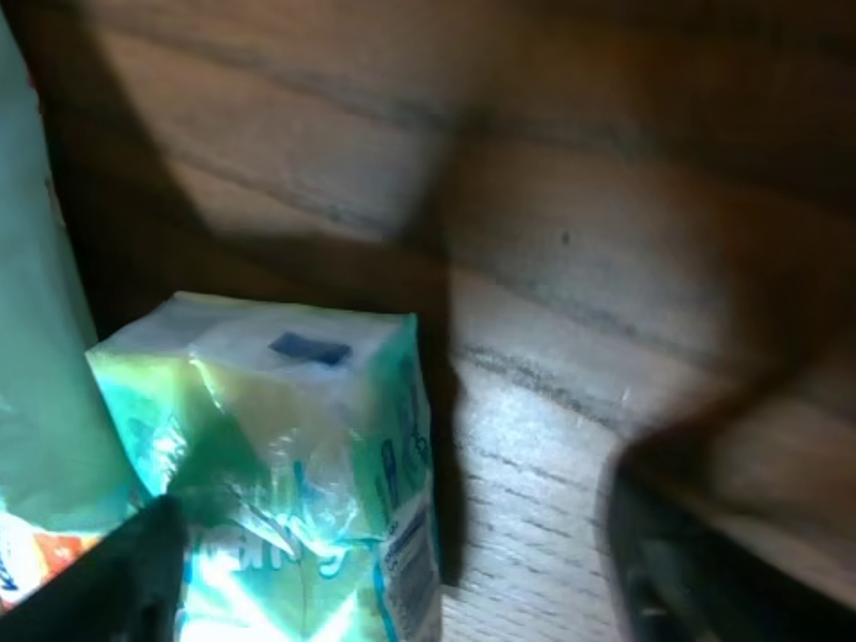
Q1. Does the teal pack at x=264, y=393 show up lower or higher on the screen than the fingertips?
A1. higher

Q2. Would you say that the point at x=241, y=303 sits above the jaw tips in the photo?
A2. yes

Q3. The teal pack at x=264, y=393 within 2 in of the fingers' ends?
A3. yes

